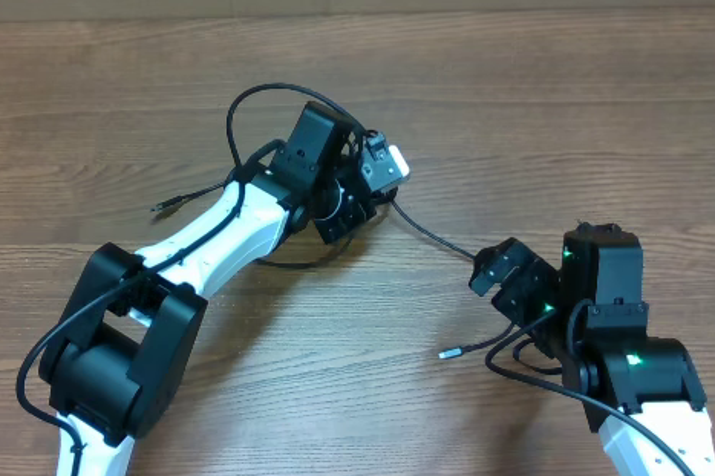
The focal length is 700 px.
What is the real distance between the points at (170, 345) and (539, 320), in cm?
36.4
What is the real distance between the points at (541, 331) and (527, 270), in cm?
6.6
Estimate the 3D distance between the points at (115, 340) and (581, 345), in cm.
36.9
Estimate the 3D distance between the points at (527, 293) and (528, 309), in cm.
1.9
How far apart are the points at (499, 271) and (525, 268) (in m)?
0.028
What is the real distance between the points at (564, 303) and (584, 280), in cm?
6.9
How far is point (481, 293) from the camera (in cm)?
72.0
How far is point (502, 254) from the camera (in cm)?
70.3
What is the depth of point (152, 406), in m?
0.507
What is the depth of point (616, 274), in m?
0.561
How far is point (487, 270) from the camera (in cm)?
70.7
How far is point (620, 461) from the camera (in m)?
0.516
